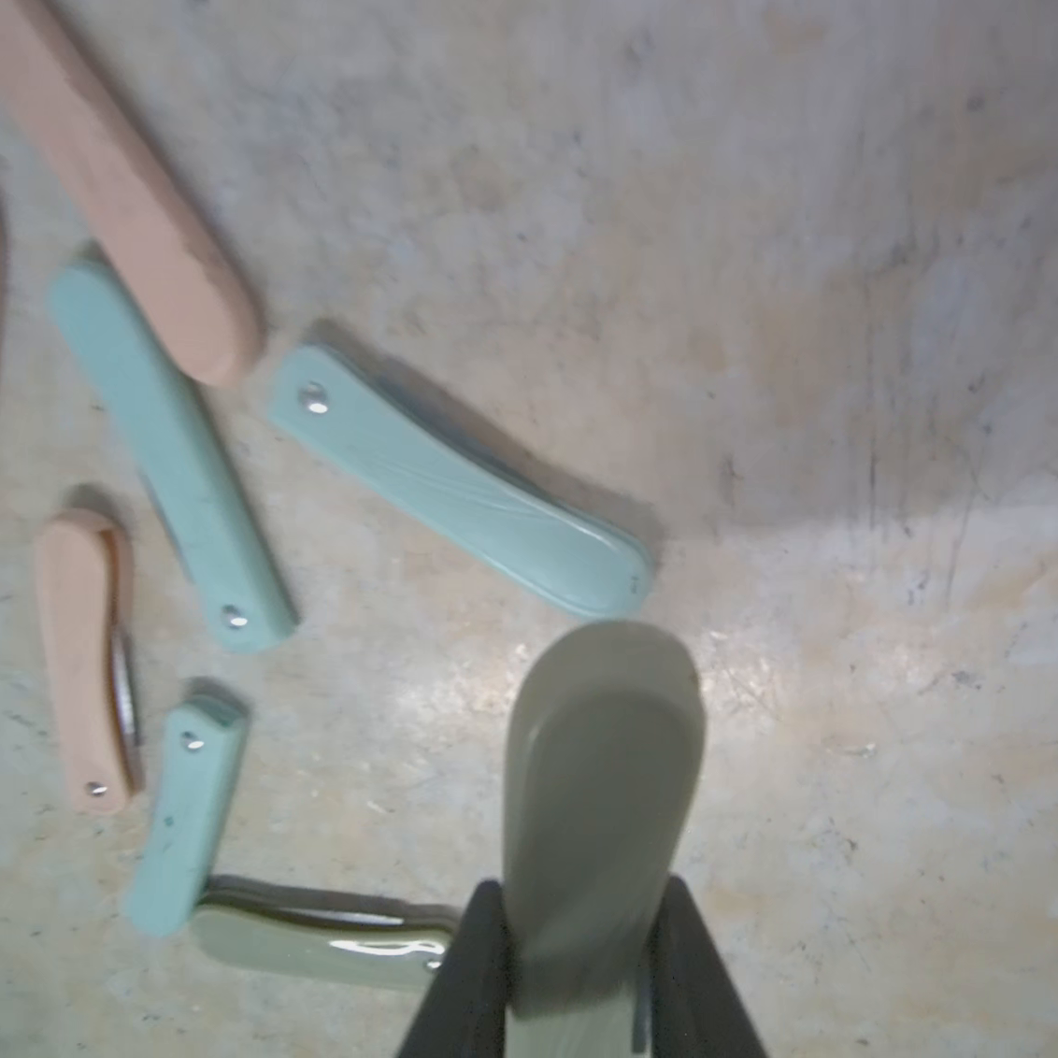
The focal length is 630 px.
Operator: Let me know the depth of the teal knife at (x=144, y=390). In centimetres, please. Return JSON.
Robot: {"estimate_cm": 15.6}
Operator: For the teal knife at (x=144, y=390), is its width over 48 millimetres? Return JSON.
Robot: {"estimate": false}
